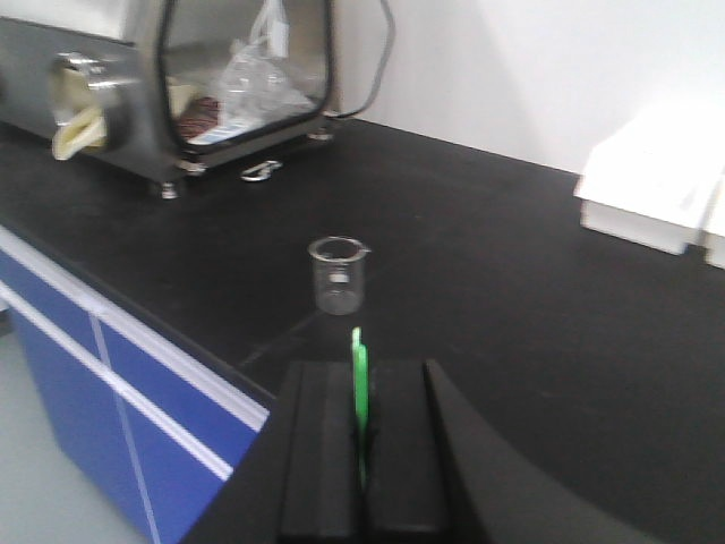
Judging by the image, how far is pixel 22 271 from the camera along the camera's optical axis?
942 millimetres

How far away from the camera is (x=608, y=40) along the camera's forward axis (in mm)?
908

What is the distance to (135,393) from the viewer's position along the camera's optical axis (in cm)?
82.6

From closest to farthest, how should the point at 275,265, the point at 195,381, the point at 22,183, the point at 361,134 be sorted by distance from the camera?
the point at 195,381 < the point at 275,265 < the point at 22,183 < the point at 361,134

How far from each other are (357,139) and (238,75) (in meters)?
0.295

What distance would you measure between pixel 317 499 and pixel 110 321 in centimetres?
76.9

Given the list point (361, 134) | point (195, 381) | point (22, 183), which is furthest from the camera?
point (361, 134)

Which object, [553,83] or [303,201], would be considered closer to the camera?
[303,201]

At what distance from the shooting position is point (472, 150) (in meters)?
1.119

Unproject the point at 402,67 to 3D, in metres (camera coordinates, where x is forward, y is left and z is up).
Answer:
(1.164, -0.085, 0.385)

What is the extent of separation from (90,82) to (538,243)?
679 millimetres

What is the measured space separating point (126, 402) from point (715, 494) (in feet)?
2.531

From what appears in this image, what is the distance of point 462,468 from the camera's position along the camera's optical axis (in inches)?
3.10

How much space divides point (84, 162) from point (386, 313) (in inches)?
27.43

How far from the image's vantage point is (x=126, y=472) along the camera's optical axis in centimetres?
103.0

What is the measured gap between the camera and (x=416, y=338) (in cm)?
59.4

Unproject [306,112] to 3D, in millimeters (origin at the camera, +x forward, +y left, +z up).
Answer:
(1089, 107, 273)

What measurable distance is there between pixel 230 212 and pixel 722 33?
765 millimetres

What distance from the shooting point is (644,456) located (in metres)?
0.465

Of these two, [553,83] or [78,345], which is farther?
[553,83]

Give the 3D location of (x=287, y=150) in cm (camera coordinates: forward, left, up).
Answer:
(107.9, 14.4, 19.9)

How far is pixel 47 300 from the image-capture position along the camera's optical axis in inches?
36.35

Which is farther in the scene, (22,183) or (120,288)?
(22,183)
